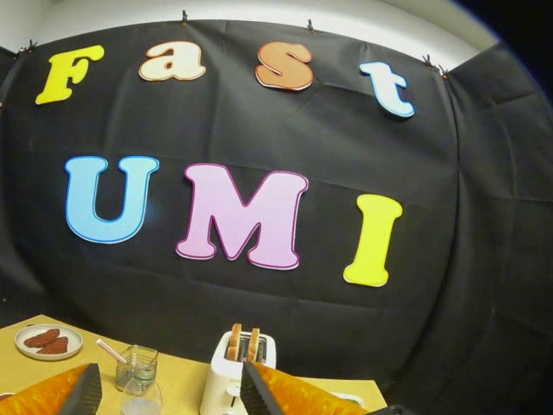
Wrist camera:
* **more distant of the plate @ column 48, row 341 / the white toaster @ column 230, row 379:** plate
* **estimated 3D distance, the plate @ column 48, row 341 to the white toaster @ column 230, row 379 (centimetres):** 56.5
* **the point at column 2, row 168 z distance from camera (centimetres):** 79.0
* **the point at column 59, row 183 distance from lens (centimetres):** 80.2
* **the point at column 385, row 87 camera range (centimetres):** 94.3
